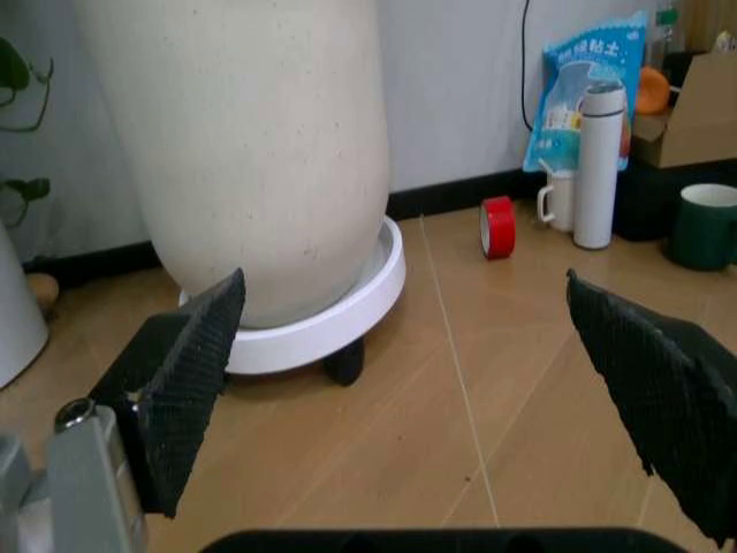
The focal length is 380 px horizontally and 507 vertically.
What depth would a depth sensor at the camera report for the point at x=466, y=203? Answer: The point at x=466, y=203 lies at roughly 39.2 inches from the camera.
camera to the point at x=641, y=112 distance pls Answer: The estimated depth of the point at x=641, y=112 from the camera is 29.0 inches.
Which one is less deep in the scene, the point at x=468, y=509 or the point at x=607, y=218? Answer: In the depth comparison of the point at x=468, y=509 and the point at x=607, y=218, the closer one is the point at x=468, y=509.
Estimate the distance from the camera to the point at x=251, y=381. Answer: Relative to the camera, the point at x=251, y=381 sits at a depth of 24.6 inches.
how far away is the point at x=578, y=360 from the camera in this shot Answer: The point at x=578, y=360 has a depth from the camera of 21.0 inches.
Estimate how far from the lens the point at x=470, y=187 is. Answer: In this image, the depth of the point at x=470, y=187 is roughly 38.8 inches.
